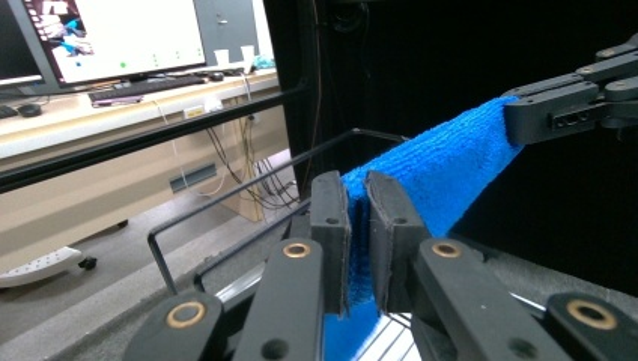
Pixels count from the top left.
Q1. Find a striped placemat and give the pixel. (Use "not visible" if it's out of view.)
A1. not visible

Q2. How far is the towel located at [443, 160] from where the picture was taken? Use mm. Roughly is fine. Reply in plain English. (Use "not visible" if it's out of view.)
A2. Looking through the camera, the towel located at [443, 160] is about 136 millimeters away.

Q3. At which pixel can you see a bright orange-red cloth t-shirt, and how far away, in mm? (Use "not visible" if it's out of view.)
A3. not visible

